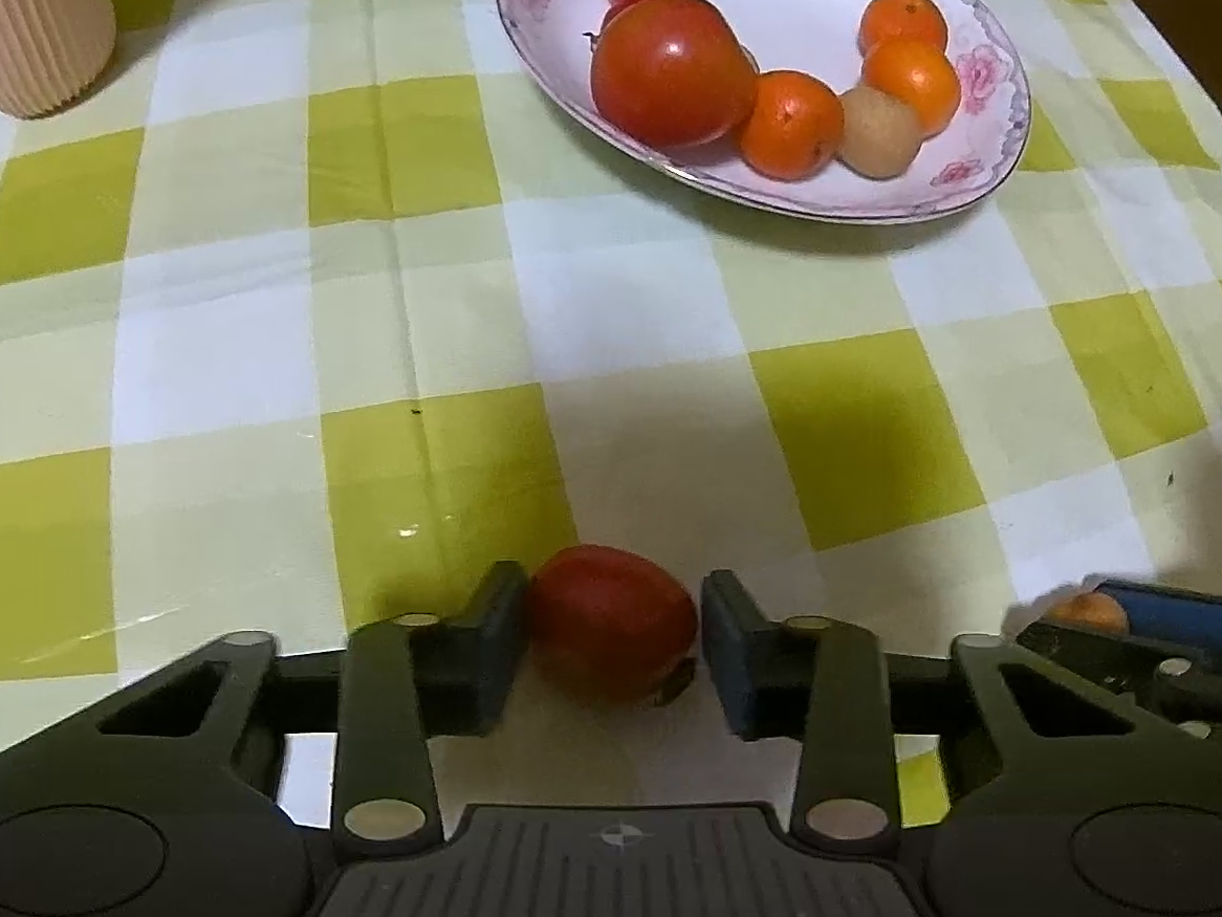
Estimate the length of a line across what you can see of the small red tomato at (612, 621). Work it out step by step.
Real size ~ 3.1 cm
Endpoints: (612, 547), (612, 705)
Apparent size = 705 - 547 = 158 px
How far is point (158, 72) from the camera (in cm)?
21.8
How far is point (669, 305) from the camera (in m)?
0.210
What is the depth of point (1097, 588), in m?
0.181
